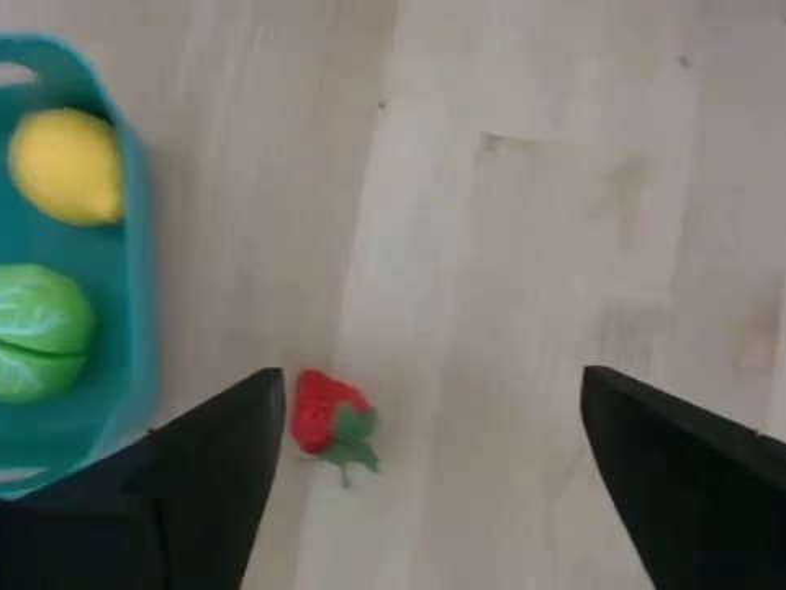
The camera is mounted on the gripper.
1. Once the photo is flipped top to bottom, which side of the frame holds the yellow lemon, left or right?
left
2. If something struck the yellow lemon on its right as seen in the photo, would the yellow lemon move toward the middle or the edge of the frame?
the edge
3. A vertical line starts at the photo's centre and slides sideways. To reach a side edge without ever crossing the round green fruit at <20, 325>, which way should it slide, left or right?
right
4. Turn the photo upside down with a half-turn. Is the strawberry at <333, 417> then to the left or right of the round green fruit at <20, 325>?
left
